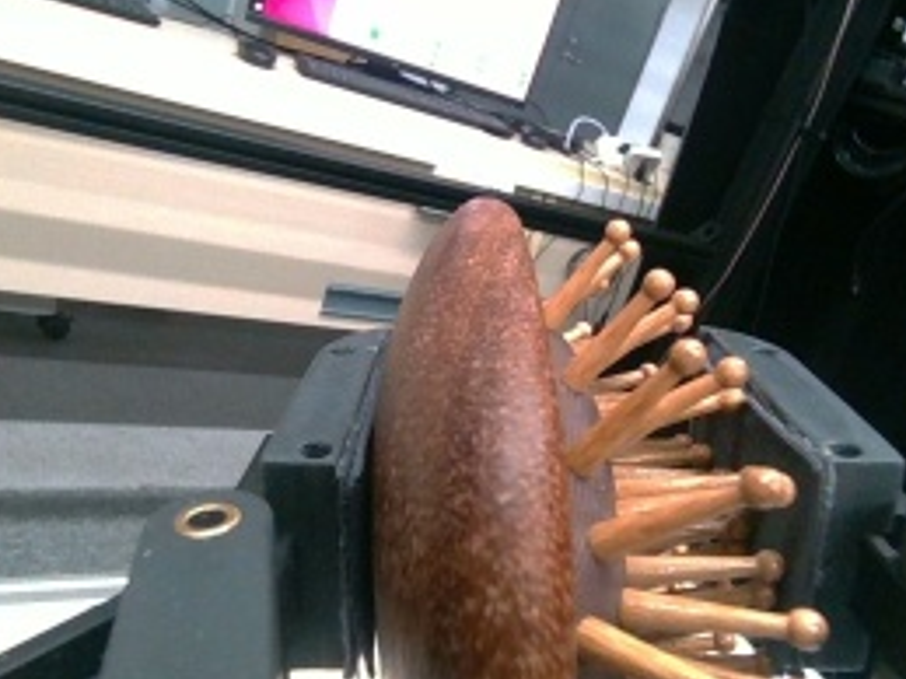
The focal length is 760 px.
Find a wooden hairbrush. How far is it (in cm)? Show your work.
Position in the image: (610, 572)
Edges: (372, 485), (785, 479)
Apparent span = √((785 − 372)² + (485 − 479)²) = 413 px
Actual span ≈ 4.4 cm
Distance = focal length × actual span ÷ apparent span = 760 × 4.4 ÷ 413 = 8.1 cm
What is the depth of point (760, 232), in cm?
125.8
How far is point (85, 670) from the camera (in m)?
0.07
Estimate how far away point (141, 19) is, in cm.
126.2
